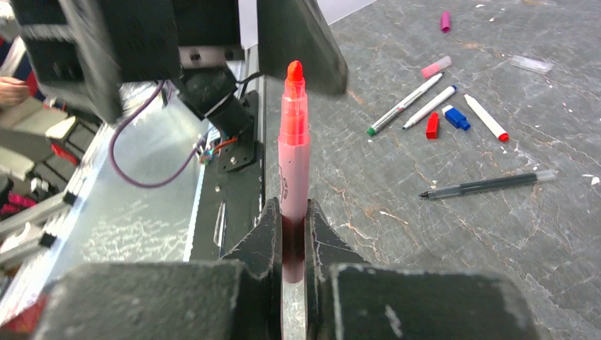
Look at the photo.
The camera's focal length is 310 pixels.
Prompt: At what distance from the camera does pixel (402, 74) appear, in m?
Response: The distance from the camera to pixel (402, 74) is 0.45 m.

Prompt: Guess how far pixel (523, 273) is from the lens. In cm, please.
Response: In this image, the depth of pixel (523, 273) is roughly 25 cm.

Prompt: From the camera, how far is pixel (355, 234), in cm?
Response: Looking through the camera, pixel (355, 234) is about 34 cm away.

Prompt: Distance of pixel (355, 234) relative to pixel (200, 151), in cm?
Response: As the crow flies, pixel (200, 151) to pixel (355, 234) is 36 cm.

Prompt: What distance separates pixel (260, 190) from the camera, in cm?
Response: The distance from the camera to pixel (260, 190) is 44 cm.

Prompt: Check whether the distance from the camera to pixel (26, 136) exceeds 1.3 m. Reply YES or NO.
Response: YES.

